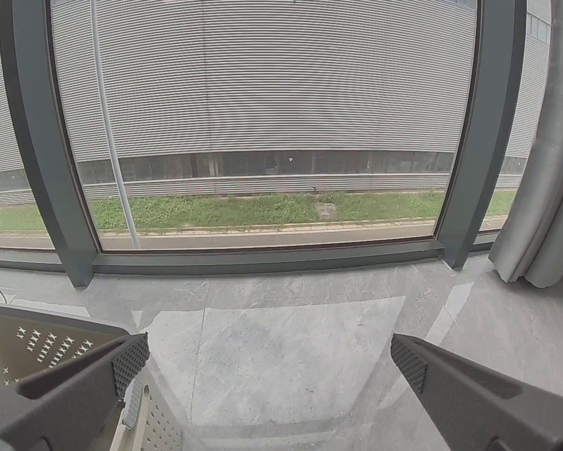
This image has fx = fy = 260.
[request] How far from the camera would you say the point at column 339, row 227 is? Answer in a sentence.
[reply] In this image, the depth of the point at column 339, row 227 is roughly 100.8 centimetres.
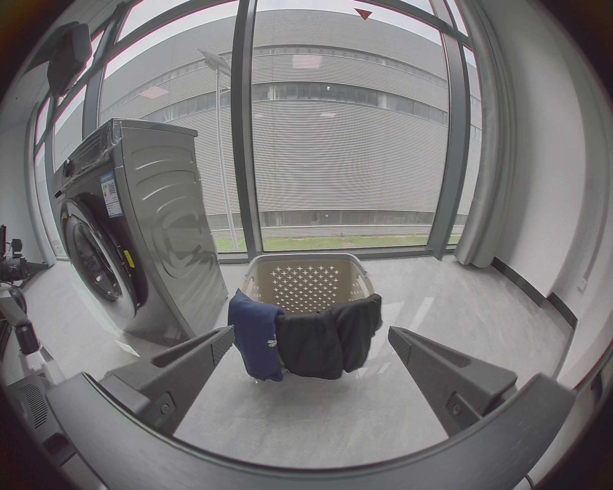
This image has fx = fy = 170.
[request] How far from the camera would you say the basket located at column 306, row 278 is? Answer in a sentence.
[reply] In this image, the depth of the basket located at column 306, row 278 is roughly 63.7 centimetres.
